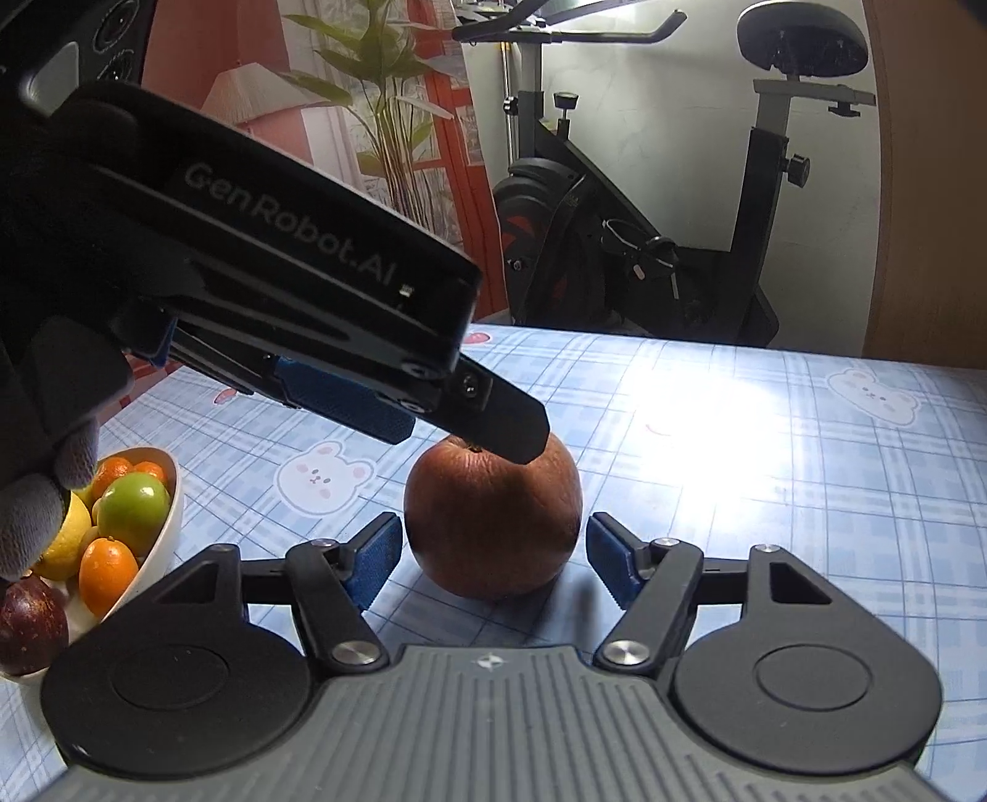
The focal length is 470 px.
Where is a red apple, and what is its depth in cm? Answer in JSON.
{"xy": [491, 527], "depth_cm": 11.2}
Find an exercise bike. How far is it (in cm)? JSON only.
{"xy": [584, 257], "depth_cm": 97.4}
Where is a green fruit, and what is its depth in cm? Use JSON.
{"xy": [135, 505], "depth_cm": 17.0}
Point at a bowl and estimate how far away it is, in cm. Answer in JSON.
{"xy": [155, 564], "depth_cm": 15.9}
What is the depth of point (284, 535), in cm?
19.5
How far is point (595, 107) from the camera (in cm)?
101.6
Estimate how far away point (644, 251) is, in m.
0.631
